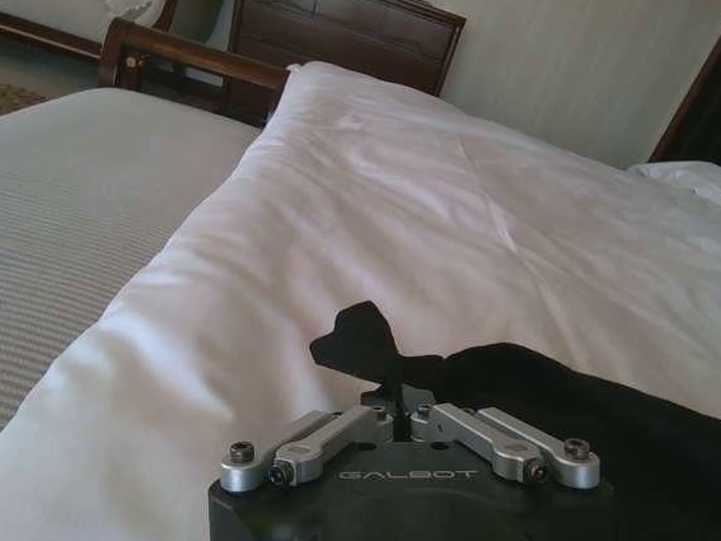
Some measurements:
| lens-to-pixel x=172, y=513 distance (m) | 0.17 |
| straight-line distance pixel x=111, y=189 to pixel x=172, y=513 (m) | 0.70 |
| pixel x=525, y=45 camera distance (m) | 3.07 |
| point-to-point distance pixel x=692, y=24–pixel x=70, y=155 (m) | 3.52 |
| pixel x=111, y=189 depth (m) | 0.77 |
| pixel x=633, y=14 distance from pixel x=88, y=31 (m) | 3.02 |
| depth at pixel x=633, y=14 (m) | 2.98 |
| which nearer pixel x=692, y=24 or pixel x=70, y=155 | pixel x=70, y=155 |
